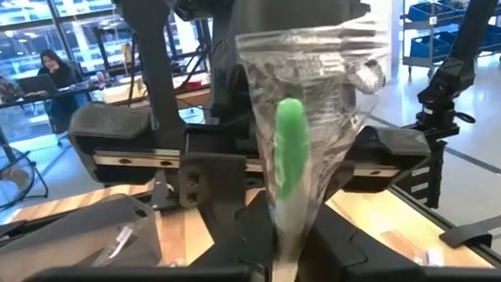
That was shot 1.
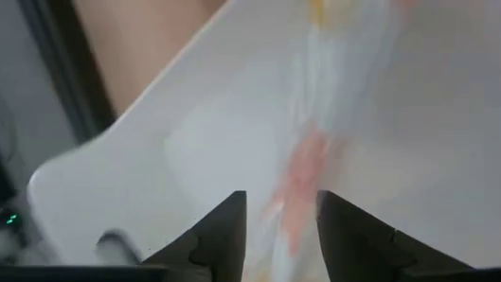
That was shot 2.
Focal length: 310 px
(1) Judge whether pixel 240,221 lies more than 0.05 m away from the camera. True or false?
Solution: true
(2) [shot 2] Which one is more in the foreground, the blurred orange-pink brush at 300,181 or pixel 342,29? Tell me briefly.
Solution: Going with pixel 342,29.
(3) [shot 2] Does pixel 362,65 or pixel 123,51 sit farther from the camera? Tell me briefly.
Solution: Pixel 123,51, by depth.
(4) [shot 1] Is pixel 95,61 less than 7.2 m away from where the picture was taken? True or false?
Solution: true
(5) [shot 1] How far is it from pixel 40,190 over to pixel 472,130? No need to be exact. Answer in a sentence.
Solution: The distance is about 3.9 m.
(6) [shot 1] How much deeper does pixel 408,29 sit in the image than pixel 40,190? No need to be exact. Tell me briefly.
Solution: By about 1.4 m.
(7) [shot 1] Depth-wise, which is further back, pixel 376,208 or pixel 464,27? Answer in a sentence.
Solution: Pixel 464,27 is further away.
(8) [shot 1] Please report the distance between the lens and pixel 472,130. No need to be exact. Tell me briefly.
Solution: Somewhere near 2.6 m.
